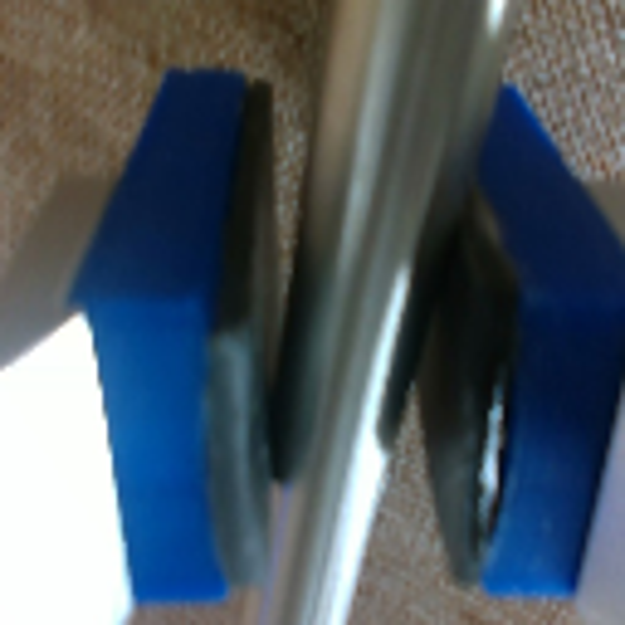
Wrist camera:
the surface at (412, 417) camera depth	26.2 centimetres
